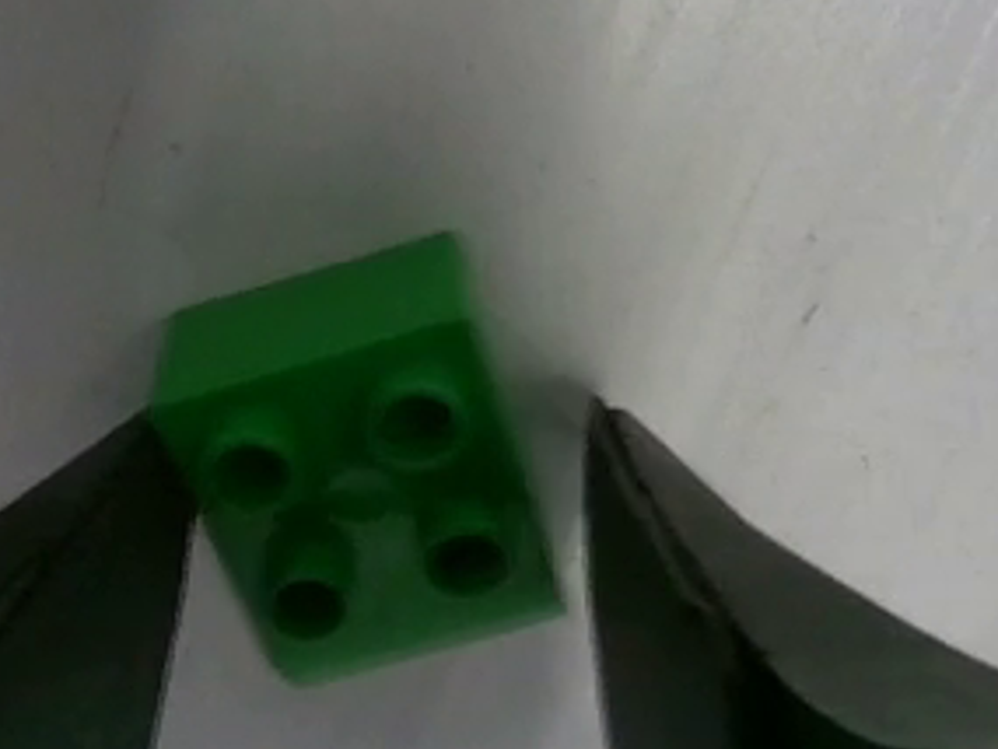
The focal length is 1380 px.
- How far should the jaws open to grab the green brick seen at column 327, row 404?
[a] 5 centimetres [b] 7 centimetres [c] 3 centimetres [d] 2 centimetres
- c
